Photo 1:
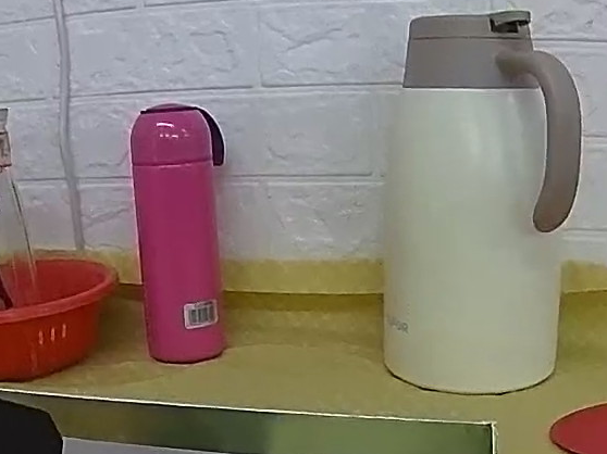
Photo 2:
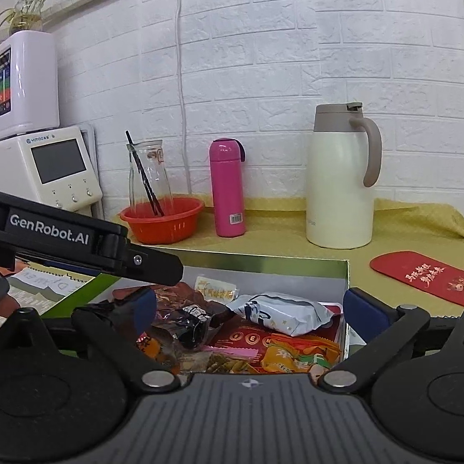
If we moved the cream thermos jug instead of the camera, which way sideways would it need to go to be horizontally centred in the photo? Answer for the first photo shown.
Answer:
left
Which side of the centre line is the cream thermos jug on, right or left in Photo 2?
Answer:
right
